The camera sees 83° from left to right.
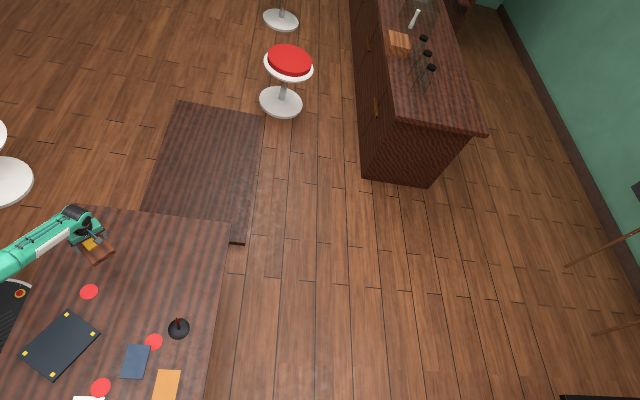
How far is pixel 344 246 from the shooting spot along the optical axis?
9.651ft

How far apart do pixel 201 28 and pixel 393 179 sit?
268.6 centimetres

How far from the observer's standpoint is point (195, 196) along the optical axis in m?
2.797

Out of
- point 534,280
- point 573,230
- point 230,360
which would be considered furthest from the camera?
point 573,230

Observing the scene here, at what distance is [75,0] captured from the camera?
12.289ft

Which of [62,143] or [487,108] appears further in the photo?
[487,108]

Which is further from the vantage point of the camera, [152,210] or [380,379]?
[152,210]

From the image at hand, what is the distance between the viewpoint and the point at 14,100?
2.921 meters

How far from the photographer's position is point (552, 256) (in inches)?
135.76

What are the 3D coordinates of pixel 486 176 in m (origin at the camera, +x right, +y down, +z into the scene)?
(1.757, -0.248, 3.839)

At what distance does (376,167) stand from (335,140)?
564 mm

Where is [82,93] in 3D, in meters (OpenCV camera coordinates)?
(-2.040, -0.915, 3.125)

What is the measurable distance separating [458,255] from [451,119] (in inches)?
46.82

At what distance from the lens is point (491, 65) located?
5.165 metres

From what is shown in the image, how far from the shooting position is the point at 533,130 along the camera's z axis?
4.531m

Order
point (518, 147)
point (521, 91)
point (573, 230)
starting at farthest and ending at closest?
point (521, 91)
point (518, 147)
point (573, 230)

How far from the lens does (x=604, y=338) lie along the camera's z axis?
3.082 m

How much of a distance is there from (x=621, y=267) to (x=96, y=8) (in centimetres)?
591.7

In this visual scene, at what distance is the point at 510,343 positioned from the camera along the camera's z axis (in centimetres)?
283.6

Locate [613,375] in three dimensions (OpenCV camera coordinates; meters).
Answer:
(2.346, 1.403, 2.908)

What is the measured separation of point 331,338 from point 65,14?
156.03 inches

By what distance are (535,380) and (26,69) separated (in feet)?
15.820

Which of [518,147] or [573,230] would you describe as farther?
[518,147]
